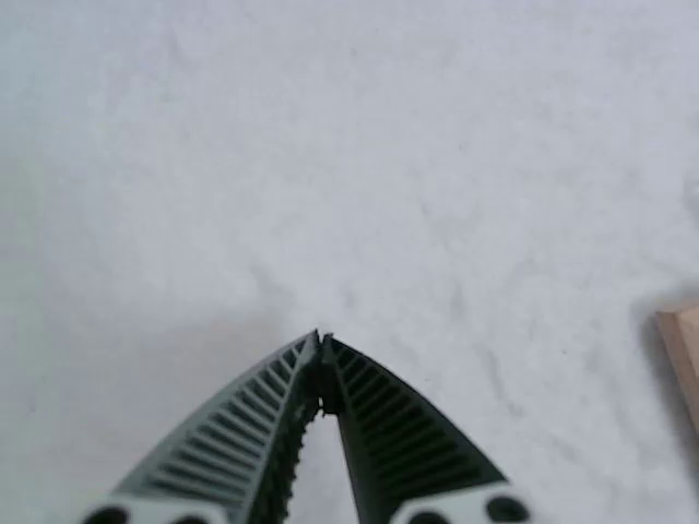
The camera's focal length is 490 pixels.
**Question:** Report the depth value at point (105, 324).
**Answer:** 13.5 cm.

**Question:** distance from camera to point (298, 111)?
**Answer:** 13.5 cm.

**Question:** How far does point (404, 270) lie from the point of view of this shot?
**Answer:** 13.5 cm.

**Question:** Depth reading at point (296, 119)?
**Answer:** 13.5 cm.

